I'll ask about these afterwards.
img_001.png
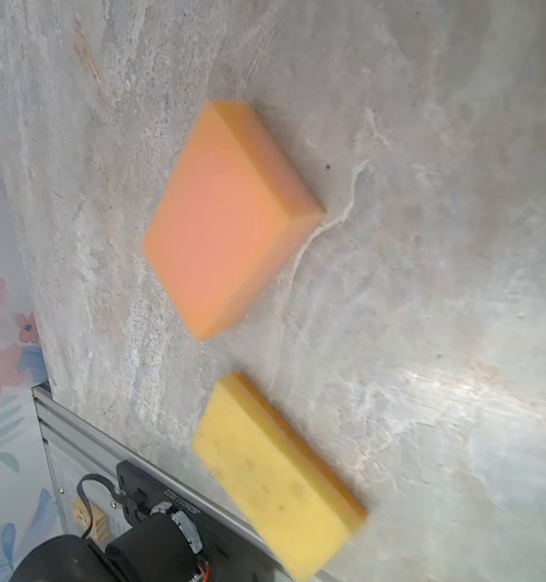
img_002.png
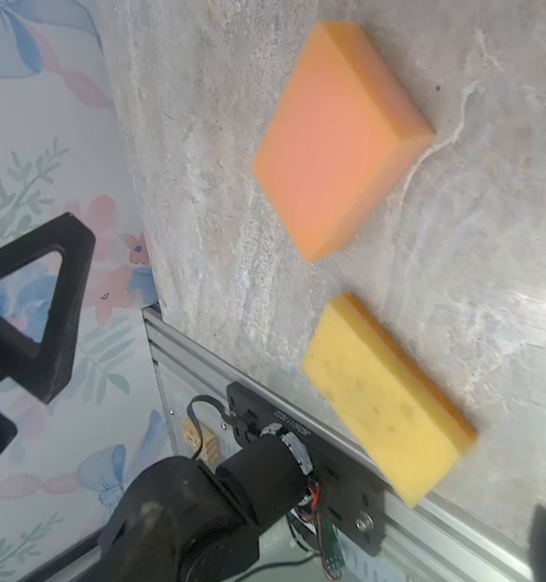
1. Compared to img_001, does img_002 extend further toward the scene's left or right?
Left
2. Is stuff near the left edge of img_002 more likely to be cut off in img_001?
Yes
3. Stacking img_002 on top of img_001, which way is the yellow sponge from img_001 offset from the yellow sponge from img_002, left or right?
Left
